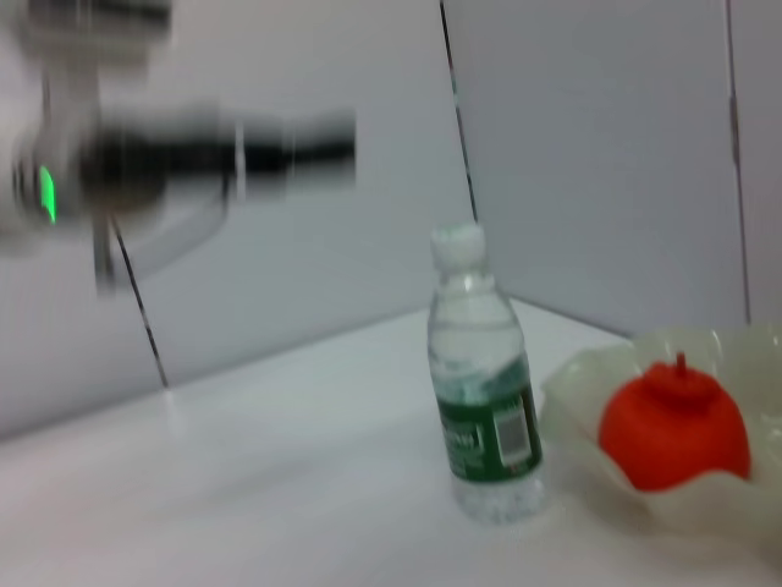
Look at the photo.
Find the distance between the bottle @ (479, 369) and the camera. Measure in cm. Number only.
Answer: 42.5
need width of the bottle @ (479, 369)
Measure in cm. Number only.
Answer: 5.6
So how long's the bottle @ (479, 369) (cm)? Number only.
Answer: 18.1
